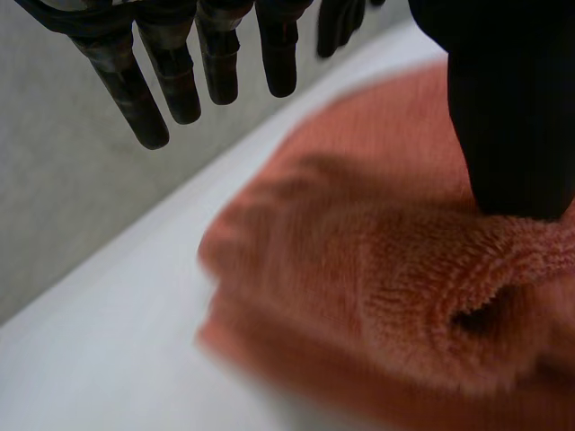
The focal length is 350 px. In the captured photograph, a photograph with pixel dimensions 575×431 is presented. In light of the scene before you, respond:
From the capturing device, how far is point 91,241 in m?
0.568

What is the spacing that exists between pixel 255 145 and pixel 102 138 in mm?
245

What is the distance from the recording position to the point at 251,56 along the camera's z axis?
67.0cm

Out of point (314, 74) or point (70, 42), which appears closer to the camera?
point (70, 42)

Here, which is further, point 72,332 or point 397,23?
point 397,23

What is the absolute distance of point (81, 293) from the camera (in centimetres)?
42.5

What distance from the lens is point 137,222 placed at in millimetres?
593

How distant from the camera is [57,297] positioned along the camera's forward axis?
47.1 centimetres

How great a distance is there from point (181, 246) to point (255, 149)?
0.229m

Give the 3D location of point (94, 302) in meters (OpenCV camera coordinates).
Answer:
(-0.202, 0.087, 0.366)

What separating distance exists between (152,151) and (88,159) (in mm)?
98

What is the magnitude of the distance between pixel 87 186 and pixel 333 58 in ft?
1.824

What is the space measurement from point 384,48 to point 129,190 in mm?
519

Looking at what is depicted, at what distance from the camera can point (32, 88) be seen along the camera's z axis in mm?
507

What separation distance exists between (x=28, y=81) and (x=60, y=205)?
18.3cm

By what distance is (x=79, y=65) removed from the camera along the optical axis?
0.532 m

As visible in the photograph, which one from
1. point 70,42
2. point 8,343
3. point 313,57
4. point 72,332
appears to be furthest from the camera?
point 313,57

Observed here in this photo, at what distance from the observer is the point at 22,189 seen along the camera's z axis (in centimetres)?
51.5

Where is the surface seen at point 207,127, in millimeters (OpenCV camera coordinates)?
(-149, -168, 644)

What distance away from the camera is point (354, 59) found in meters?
0.744

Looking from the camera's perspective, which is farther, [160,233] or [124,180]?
[124,180]

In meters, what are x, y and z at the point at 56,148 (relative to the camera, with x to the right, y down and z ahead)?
(-0.352, -0.106, 0.530)

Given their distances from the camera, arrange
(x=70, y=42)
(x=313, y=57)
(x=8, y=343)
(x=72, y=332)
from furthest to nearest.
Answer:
(x=313, y=57)
(x=70, y=42)
(x=8, y=343)
(x=72, y=332)
